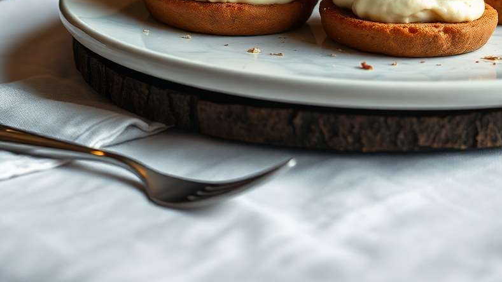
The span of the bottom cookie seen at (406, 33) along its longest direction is 0.069 meters.
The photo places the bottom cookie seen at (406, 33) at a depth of 0.610 meters.
